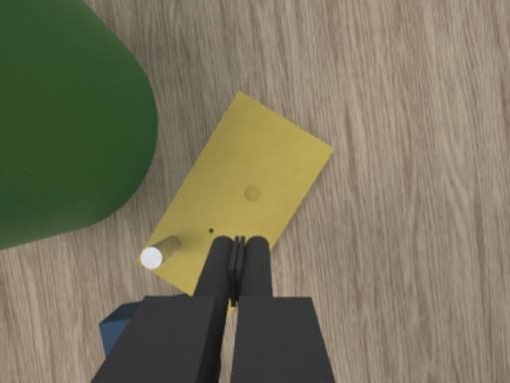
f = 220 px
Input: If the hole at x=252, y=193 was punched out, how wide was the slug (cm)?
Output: 1.5 centimeters
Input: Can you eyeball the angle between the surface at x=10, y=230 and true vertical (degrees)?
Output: 1 degree
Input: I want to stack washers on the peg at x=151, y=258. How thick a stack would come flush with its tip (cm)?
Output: 3.9 centimeters
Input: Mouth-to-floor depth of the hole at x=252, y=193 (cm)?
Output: 0.4 centimeters
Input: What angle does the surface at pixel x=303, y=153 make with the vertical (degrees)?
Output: 90 degrees
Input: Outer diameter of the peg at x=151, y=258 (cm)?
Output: 1.6 centimeters
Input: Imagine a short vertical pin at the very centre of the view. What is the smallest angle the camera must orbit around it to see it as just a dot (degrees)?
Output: 2 degrees
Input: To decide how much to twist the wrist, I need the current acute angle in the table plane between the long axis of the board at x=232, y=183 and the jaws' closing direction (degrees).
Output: 58 degrees
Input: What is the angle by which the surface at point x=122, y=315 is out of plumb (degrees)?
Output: 1 degree
